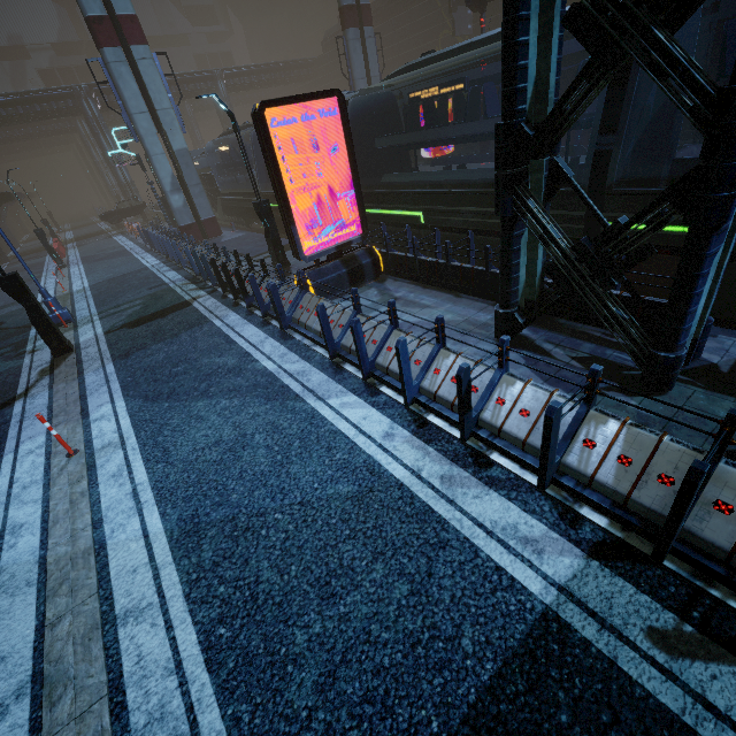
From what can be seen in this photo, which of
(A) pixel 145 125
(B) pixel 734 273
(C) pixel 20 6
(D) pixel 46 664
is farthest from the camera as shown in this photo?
(C) pixel 20 6

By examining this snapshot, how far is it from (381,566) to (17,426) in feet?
29.2

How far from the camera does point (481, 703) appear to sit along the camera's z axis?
3004mm

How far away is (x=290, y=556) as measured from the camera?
14.4ft

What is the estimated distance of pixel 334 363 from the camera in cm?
781

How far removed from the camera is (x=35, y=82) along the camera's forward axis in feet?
196

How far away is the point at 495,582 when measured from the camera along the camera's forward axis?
3729 mm

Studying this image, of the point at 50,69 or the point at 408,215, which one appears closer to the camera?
the point at 408,215

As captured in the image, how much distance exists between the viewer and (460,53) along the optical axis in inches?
351

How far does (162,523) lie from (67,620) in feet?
4.27

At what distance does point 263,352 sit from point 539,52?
24.3 feet

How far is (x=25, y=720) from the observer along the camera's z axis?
3.52 meters

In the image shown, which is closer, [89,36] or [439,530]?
[439,530]

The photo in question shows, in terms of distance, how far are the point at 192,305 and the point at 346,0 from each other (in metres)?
22.7

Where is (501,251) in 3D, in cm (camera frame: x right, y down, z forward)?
(233, -203, 641)

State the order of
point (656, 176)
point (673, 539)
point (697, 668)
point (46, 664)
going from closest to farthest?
point (697, 668) < point (673, 539) < point (46, 664) < point (656, 176)

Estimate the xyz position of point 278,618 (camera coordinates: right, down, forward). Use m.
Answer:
(-0.93, 2.60, 3.83)

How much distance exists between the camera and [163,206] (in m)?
26.0

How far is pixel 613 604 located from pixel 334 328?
6.45m

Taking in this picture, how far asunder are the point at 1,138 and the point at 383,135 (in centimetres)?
5755

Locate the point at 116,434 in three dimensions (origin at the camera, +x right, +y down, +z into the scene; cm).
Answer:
(-489, 129, 716)

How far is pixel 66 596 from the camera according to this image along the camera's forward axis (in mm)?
4465

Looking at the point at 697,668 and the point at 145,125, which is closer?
the point at 697,668
